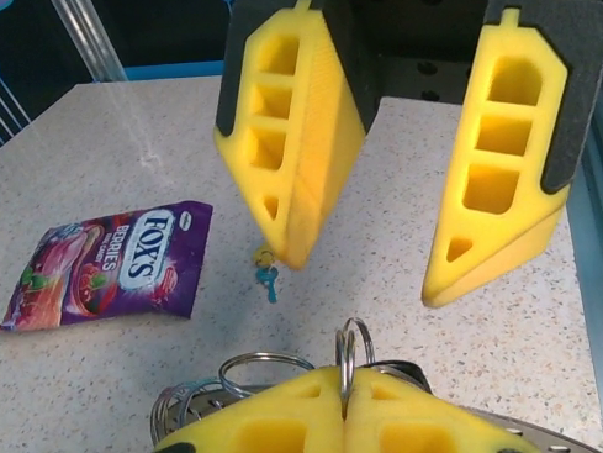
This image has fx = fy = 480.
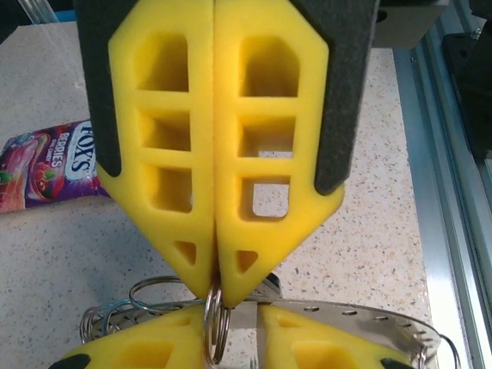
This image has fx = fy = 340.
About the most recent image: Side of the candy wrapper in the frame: left.
